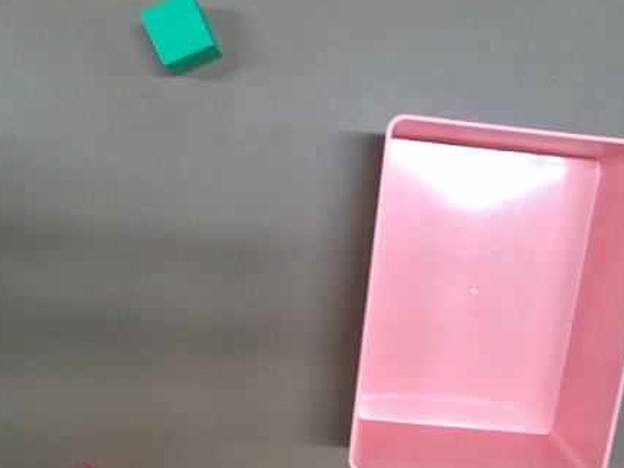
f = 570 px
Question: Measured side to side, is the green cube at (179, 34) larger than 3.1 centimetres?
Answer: Yes.

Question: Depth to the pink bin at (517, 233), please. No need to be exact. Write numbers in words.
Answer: Fifty-eight centimetres.

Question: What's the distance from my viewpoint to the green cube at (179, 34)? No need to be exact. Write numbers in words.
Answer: Forty-eight centimetres.

